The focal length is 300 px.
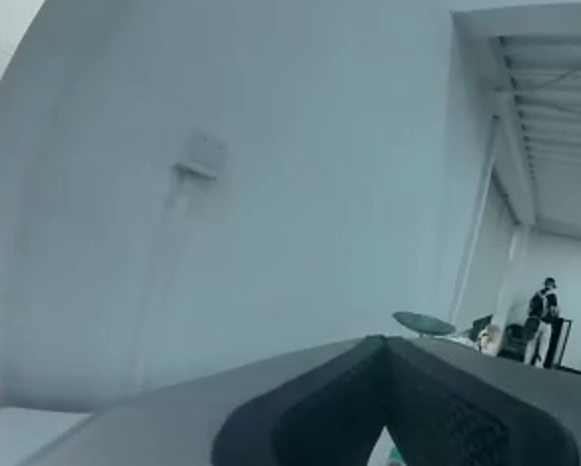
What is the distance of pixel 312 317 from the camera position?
959 millimetres

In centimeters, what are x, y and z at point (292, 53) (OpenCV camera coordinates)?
(-1.4, -43.9, 67.7)

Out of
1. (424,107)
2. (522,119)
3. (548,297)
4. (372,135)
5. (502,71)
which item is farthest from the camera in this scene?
(548,297)

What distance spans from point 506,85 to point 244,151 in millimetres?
1939

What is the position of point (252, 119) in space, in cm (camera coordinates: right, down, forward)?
(-9.3, -25.3, 66.6)

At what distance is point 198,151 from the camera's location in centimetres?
58.8

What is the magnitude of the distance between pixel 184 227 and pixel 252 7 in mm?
496

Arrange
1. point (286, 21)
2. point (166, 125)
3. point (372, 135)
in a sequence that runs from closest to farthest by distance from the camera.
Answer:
point (166, 125) → point (286, 21) → point (372, 135)

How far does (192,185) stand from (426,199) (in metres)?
1.094

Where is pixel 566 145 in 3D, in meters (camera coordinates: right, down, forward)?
(2.598, -0.794, 2.021)

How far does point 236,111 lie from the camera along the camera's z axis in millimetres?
636

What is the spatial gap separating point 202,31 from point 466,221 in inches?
76.64

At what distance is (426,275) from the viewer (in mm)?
1518

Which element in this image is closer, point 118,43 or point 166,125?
point 118,43

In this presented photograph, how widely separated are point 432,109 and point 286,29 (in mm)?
863

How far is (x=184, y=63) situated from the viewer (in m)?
0.538

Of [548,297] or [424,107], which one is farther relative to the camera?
[548,297]

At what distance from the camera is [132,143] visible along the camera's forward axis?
0.526 metres

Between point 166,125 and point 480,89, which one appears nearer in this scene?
point 166,125

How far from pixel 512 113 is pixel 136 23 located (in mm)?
2546

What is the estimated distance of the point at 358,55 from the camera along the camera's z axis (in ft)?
2.679

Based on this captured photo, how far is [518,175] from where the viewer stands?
266.9 centimetres

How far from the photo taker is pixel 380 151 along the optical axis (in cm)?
100.2
